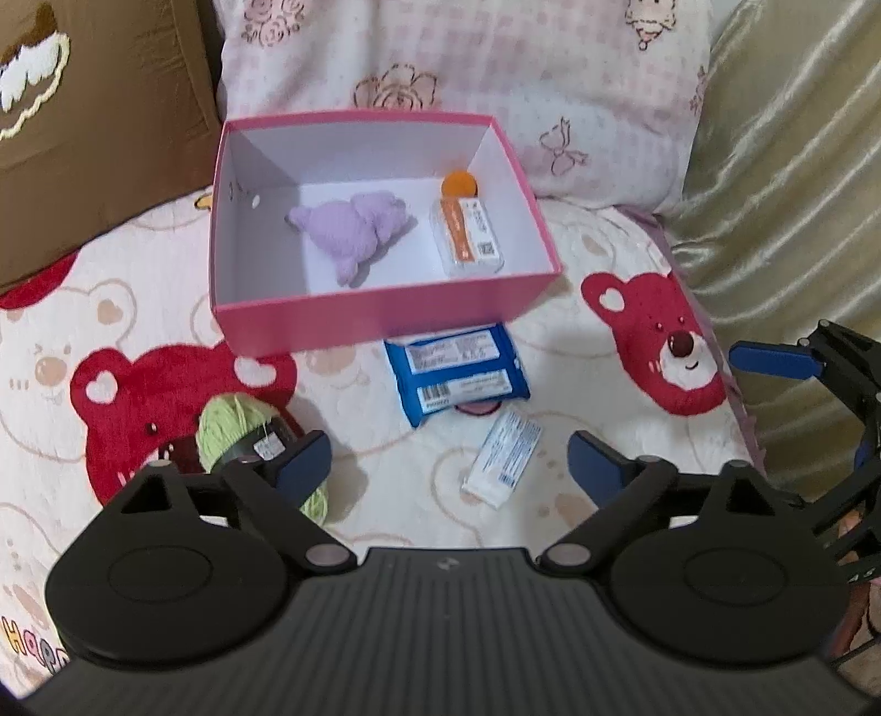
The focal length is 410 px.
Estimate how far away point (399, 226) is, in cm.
42.1
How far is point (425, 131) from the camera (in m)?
0.403
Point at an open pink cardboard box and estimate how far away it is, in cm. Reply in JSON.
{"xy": [380, 316], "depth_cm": 33.4}
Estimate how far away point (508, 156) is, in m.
0.392
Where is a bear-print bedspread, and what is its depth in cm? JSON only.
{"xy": [578, 397], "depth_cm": 41.7}
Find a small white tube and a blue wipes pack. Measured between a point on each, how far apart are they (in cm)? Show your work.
Small white tube: at (504, 460), depth ≈ 35.5 cm
Blue wipes pack: at (456, 372), depth ≈ 37.7 cm
Offset across the image ≈ 8.9 cm
Depth offset = 37.7 - 35.5 = 2.2 cm
Total distance = √(offset across the image² + depth offset²) = √(8.9² + 2.2²) = 9.2 cm
